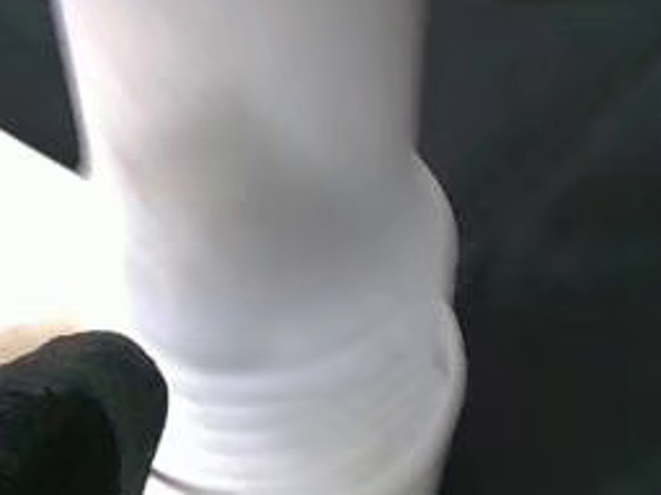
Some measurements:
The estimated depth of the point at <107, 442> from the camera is 9.1 centimetres.
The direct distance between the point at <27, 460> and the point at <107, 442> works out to 1.2 centimetres.
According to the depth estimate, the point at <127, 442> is 9.5 centimetres from the camera.
